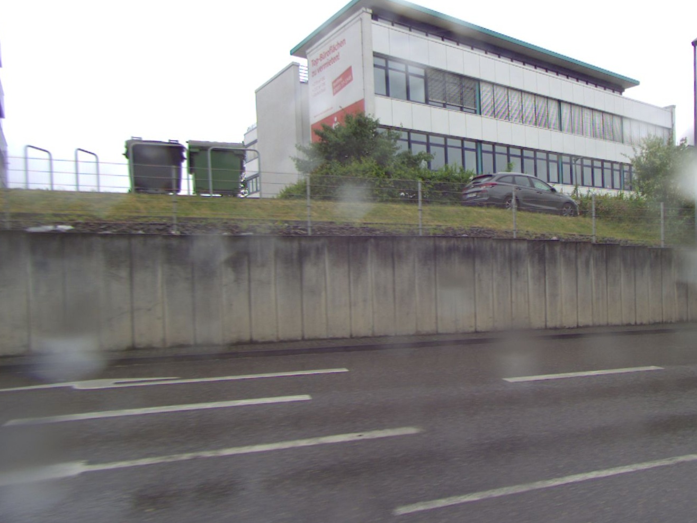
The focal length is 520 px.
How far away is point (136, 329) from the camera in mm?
9756

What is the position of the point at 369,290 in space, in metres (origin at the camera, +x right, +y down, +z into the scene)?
(0.48, 0.60, 11.08)

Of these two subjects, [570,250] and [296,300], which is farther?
[570,250]

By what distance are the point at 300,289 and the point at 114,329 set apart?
10.8ft

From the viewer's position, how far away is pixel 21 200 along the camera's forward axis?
10990 mm

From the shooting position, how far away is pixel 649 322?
13.2 meters

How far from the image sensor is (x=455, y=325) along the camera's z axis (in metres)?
11.6

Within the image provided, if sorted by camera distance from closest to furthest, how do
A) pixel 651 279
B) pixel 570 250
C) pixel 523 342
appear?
pixel 523 342 < pixel 570 250 < pixel 651 279

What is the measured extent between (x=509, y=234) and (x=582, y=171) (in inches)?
1130

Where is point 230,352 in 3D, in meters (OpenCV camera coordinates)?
(-2.08, 1.56, 9.67)

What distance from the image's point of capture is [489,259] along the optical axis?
11.9 metres

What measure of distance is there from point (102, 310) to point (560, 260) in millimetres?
9989

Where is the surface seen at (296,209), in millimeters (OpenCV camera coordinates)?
(-1186, -1169, 12503)

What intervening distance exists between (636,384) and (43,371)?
13469mm

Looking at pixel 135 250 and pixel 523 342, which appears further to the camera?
pixel 523 342

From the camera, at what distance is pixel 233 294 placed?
33.7 feet

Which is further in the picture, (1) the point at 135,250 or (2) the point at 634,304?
(2) the point at 634,304

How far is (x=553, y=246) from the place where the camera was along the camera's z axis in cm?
1248

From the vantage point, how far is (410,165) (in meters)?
20.3

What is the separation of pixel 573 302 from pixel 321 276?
6.53 meters

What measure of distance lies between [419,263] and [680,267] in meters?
8.19

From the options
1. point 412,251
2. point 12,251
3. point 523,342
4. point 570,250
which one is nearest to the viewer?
point 12,251

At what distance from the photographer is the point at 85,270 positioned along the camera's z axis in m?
9.55
